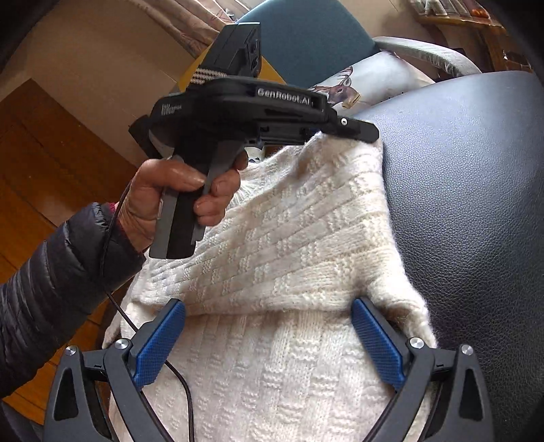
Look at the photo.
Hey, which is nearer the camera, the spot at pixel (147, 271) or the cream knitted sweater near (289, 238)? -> cream knitted sweater near (289, 238)
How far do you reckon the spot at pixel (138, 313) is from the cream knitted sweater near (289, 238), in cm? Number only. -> 29.4
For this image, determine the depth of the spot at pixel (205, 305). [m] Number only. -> 0.178
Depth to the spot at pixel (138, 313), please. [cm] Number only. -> 28.2
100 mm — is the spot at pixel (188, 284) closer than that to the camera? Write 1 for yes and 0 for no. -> 0
